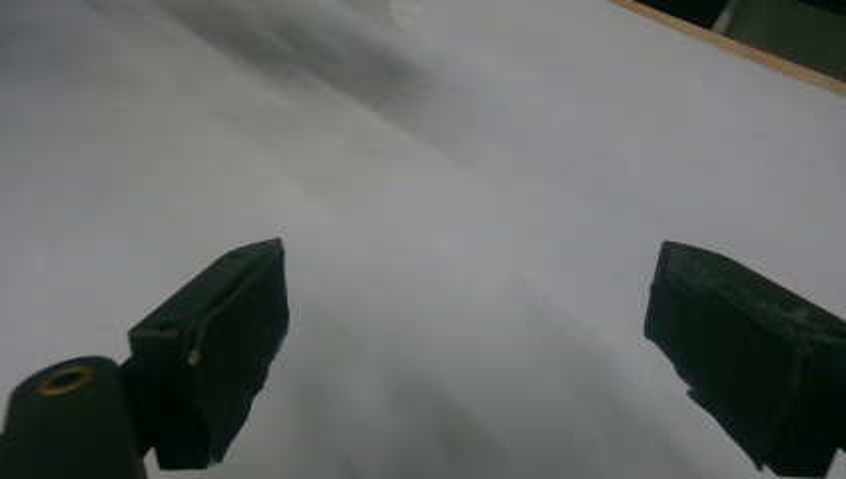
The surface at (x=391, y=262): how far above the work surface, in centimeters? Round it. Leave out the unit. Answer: 0
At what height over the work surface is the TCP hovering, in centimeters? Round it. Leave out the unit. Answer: 5
